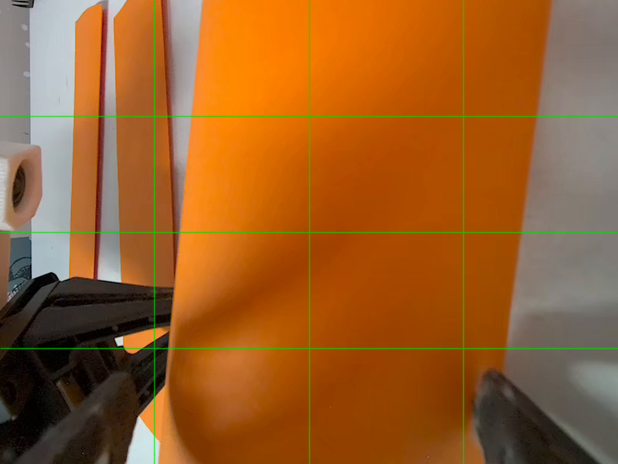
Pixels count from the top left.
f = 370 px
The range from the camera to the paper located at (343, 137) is eight centimetres.
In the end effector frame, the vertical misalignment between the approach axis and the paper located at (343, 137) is six centimetres up.
